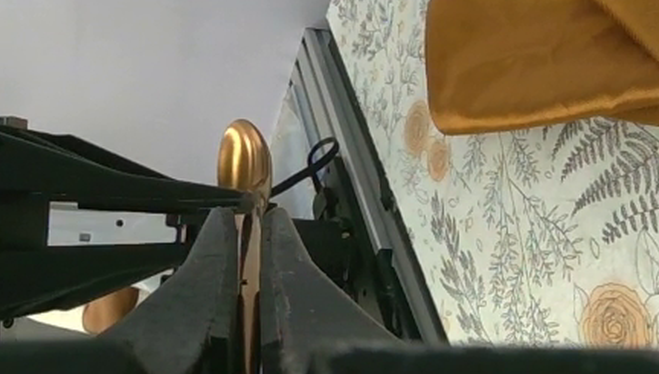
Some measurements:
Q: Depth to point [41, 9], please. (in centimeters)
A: 66.6 cm
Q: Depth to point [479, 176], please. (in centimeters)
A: 39.2 cm
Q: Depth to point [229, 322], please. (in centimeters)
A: 8.4 cm
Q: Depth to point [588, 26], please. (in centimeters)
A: 28.9 cm
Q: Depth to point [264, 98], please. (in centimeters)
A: 80.8 cm
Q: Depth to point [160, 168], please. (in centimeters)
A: 85.1 cm
